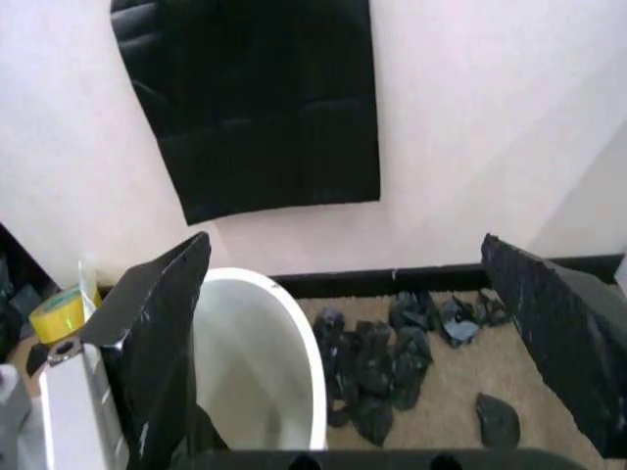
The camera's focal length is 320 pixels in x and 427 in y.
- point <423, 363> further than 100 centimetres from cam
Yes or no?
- No
